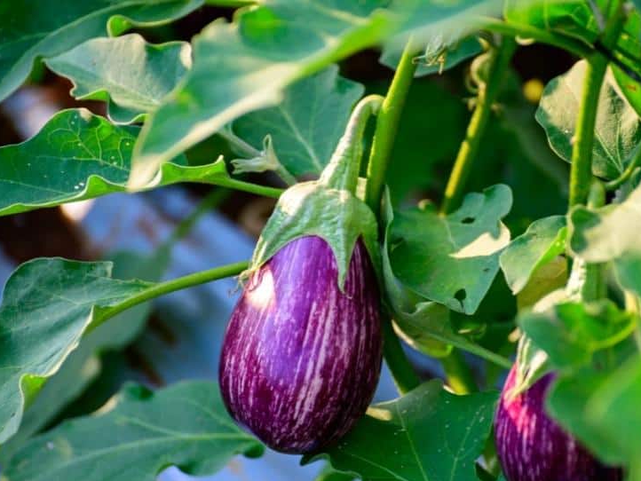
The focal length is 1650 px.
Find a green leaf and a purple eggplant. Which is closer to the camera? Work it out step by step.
Green leaf: at (130, 444), depth: about 93.2 cm
Purple eggplant: at (304, 348), depth: about 71.3 cm
Depths: 71.3 < 93.2
Answer: purple eggplant
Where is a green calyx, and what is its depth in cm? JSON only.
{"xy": [328, 203], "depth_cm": 74.4}
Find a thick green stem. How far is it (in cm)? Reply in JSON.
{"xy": [478, 123], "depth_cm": 88.1}
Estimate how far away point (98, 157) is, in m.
0.806
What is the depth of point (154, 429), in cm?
93.5
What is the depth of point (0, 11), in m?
0.890
